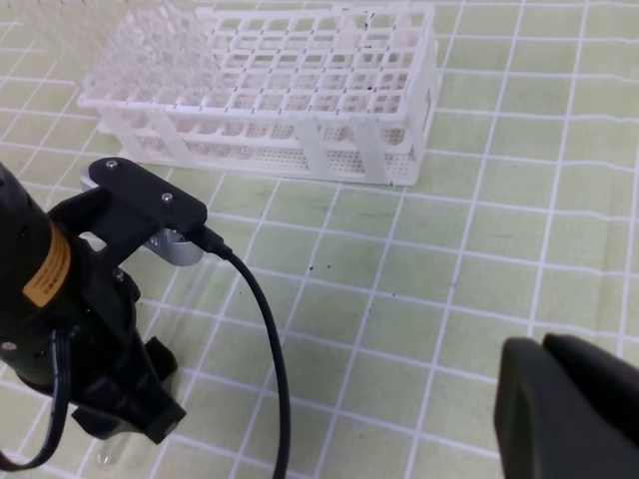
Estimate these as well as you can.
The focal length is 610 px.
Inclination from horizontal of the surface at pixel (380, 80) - 2°
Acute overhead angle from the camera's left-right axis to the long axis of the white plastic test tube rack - 17°
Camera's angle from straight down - 36°
